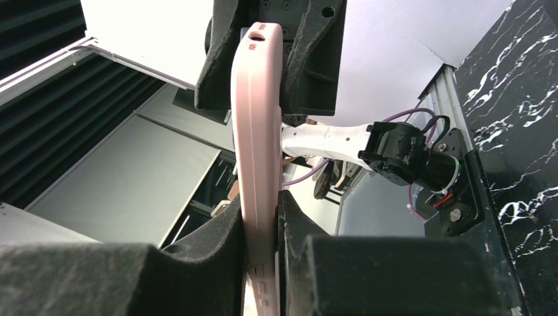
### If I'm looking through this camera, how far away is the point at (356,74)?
roughly 27.4in

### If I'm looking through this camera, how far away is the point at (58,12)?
roughly 83.8in

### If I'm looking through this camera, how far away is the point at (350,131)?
roughly 18.7in

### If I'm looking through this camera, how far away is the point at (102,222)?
roughly 105.7in

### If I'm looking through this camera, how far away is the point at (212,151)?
roughly 132.6in

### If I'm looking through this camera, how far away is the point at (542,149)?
roughly 12.5in

